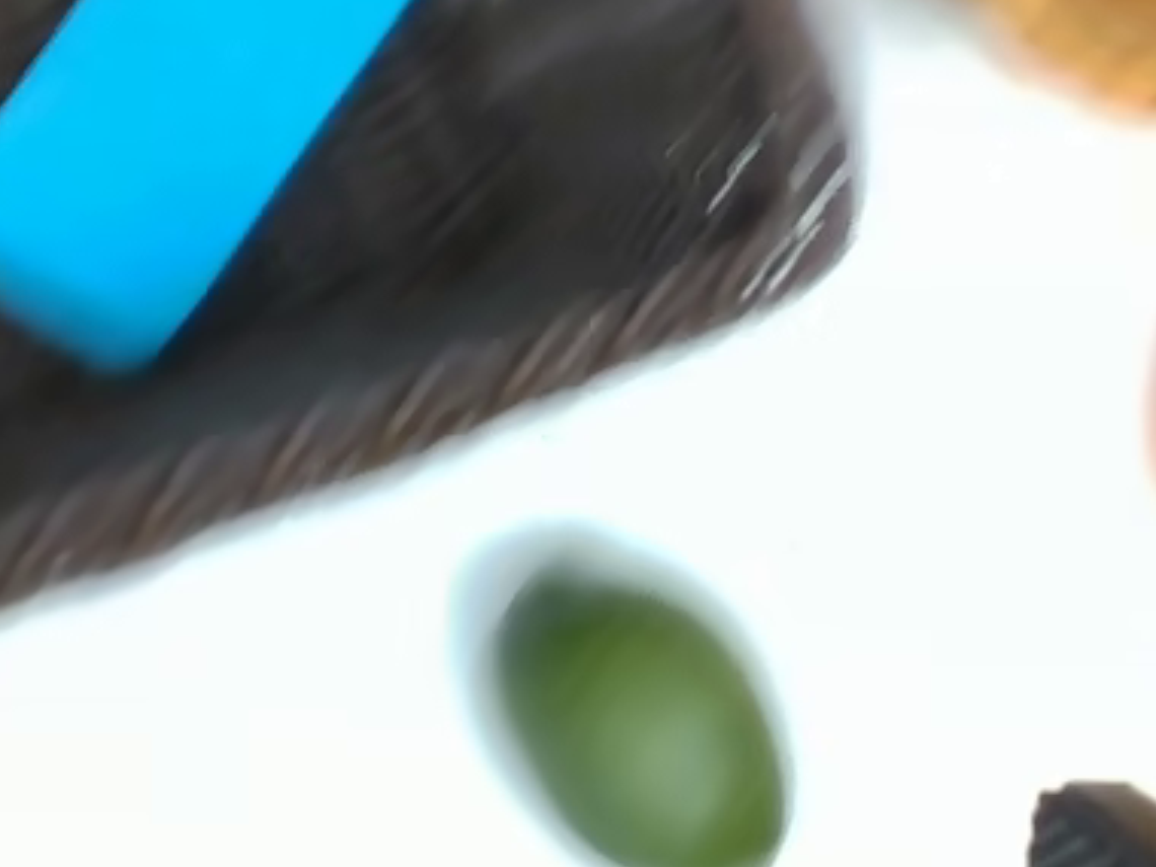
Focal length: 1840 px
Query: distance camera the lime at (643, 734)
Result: ~34.8 centimetres
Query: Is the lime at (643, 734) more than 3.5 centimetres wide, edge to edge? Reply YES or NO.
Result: YES
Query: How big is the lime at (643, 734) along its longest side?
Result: ~7.3 centimetres
